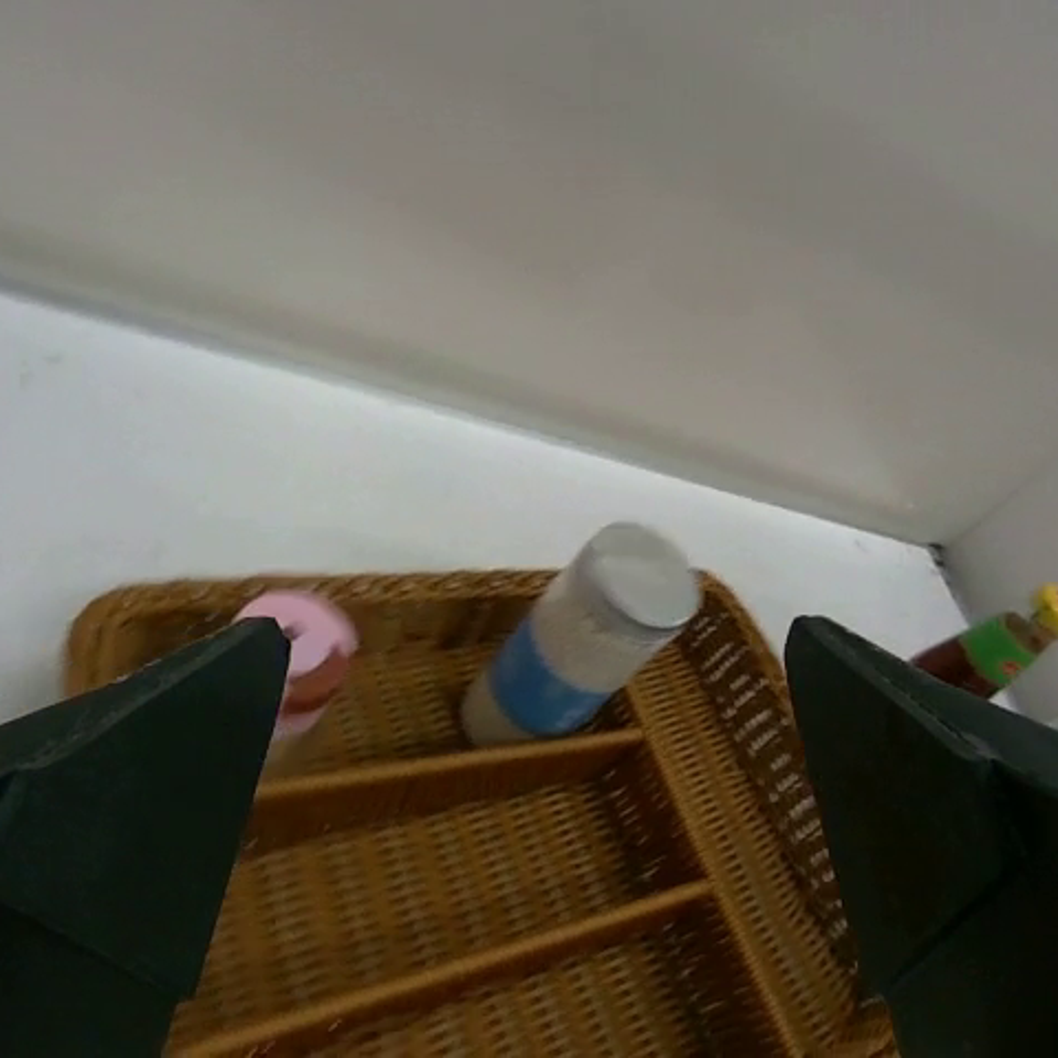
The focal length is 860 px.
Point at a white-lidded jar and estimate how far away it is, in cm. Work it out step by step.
Pixel: (627, 596)
Endpoints: (533, 607), (619, 686)
Apparent size = √((619 - 533)² + (686 - 607)²) = 117 px
Actual size ≈ 5.5 cm
Depth = focal length · actual size / apparent size = 860 · 5.5 / 117 = 40.4 cm
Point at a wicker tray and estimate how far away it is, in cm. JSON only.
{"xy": [587, 893], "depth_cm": 44.1}
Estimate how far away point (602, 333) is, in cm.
64.8
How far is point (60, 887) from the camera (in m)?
0.086
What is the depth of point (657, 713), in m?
0.543
